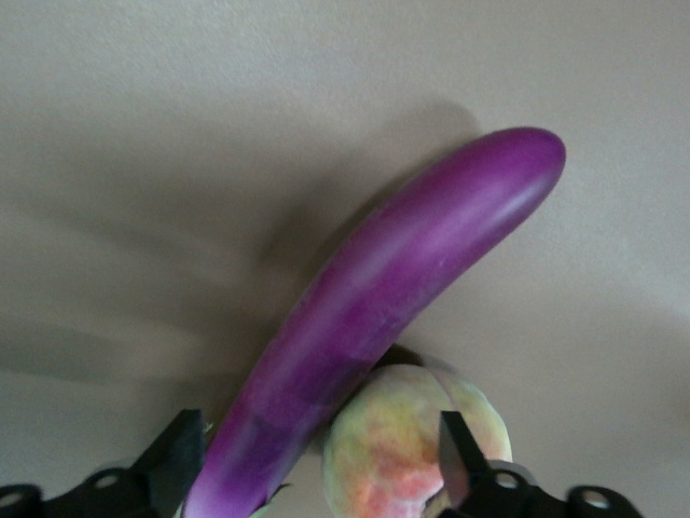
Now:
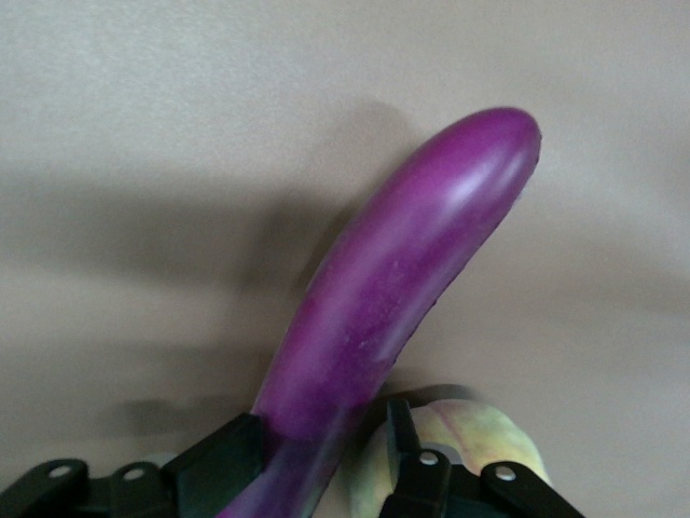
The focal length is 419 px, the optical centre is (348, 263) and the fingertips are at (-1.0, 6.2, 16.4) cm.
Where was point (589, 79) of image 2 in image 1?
[639, 108]
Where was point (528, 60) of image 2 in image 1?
[589, 77]
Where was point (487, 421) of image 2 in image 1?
[471, 390]
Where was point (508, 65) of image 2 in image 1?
[569, 76]
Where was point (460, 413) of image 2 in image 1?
[449, 376]
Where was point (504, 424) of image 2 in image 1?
[483, 397]
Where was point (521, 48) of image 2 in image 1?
[585, 63]
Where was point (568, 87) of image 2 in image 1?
[618, 112]
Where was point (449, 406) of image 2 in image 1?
[439, 368]
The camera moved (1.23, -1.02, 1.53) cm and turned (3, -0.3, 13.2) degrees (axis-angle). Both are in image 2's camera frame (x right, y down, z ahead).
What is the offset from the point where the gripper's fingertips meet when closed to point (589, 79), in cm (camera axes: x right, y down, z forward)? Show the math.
In image 1: (639, 108)
Lens distortion: small
With the camera's turn undone = (639, 108) rotated by (-3, 0.3, -13.2) degrees = (596, 71)
Disparity in y = 71 - 79 = -8 px, too small to triangulate
Depth: about 18.1 cm
Right of the camera: about 10.5 cm
Down from the camera: about -8.1 cm
From the fingertips = (right, down, depth) - fingertips = (10.5, -8.1, 18.1) - (-1.0, 6.2, 16.4) = (11.5, -14.3, 1.7) cm
Between the fingers? no
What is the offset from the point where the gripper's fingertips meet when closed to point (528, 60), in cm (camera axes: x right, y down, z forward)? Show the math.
In image 1: (589, 77)
Lens distortion: small
With the camera's turn undone = (589, 77) rotated by (-3, 0.3, -13.2) degrees = (541, 53)
Disparity in x = 541 - 528 = 13 px
Pixels from centre = 541 - 348 = 193 px
Depth = (focal length * move right - pixels from centre * move ahead) / disparity = (419 * 1.23 - 193 * 1.53) / 13 = (515.37 - 295.29) / 13 = 220.08 / 13 = 16.9 cm
Right of the camera: about 7.4 cm
Down from the camera: about -8.3 cm
From the fingertips = (right, down, depth) - fingertips = (7.4, -8.3, 16.9) - (-1.0, 6.2, 16.4) = (8.4, -14.5, 0.5) cm
Between the fingers? no
